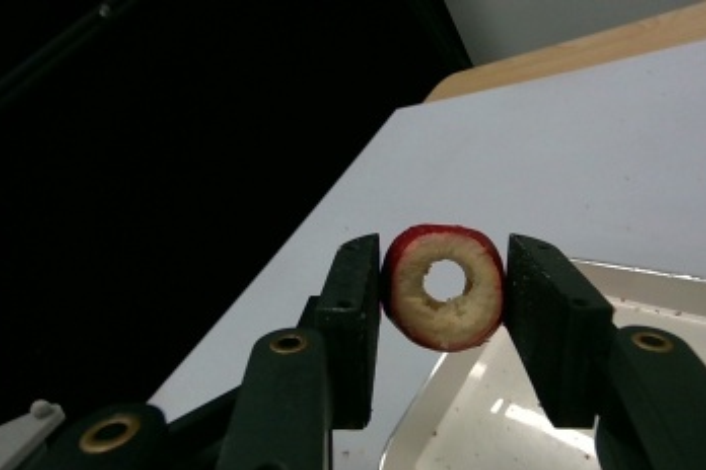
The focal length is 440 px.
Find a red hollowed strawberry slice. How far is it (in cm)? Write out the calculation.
Location: (451, 325)
Edges: (443, 225), (443, 349)
Size in the image = 349 - 225 = 124 px
Real size ~ 2.4 cm
Depth = focal length * real size / size in the image = 440 * 2.4 / 124 = 8.5 cm
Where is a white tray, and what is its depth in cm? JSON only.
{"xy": [475, 438], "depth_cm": 21.0}
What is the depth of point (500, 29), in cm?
153.0
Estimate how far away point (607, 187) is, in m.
0.270
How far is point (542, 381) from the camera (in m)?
0.081
